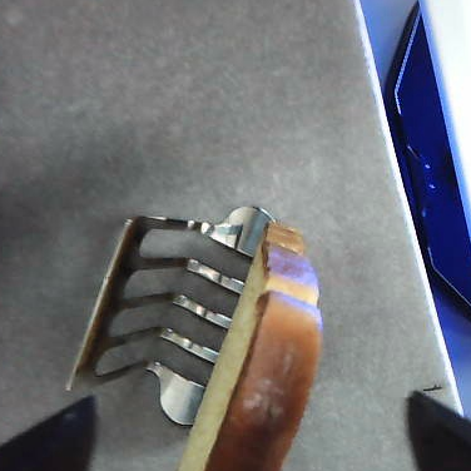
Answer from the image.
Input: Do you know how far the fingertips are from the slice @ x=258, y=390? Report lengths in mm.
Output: around 22 mm
